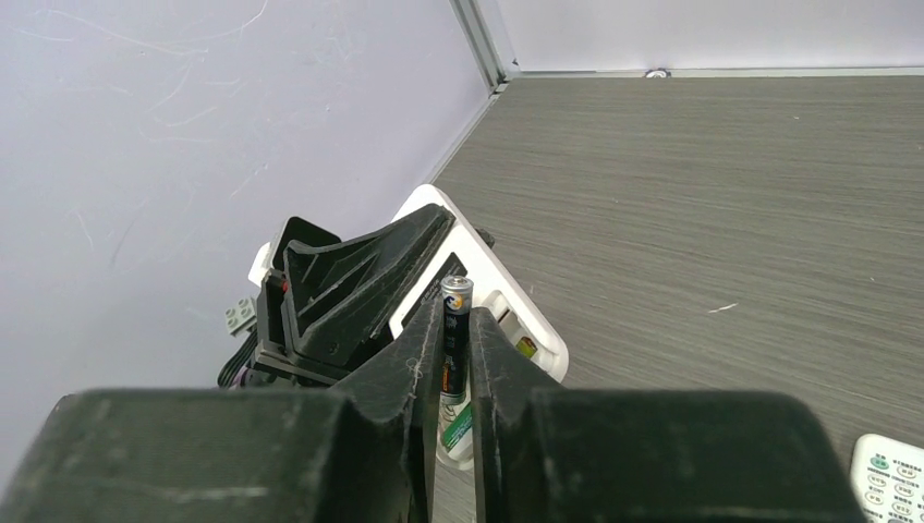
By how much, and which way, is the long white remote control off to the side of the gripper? right by 0.271 meters
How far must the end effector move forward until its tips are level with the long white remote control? 0.007 meters
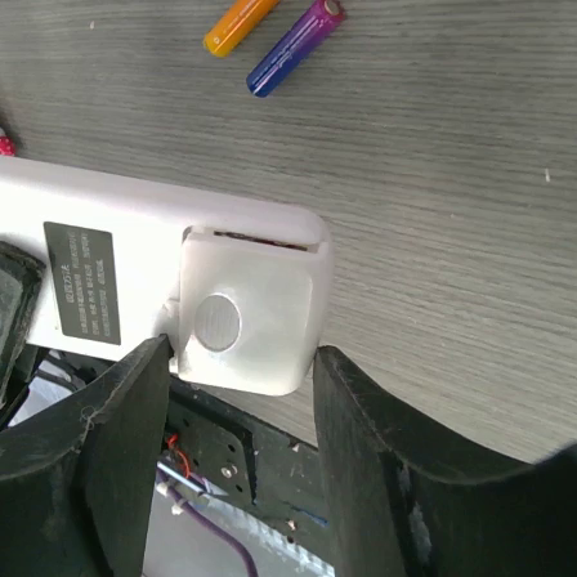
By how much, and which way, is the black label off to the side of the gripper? left by 0.037 meters
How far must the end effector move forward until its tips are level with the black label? 0.010 meters
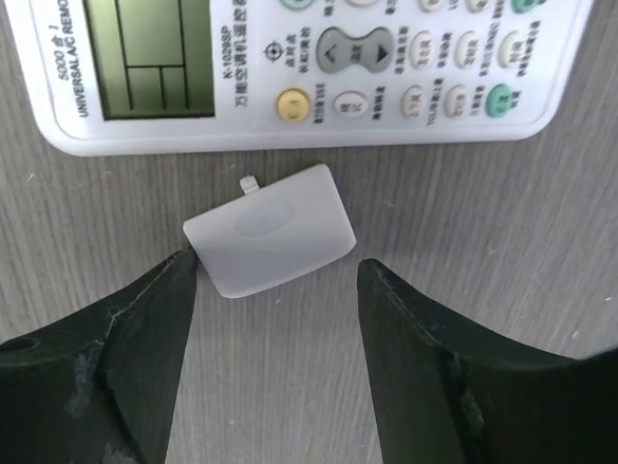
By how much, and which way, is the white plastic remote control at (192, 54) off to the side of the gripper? left by 0.017 meters
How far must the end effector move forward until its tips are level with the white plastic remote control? 0.008 meters
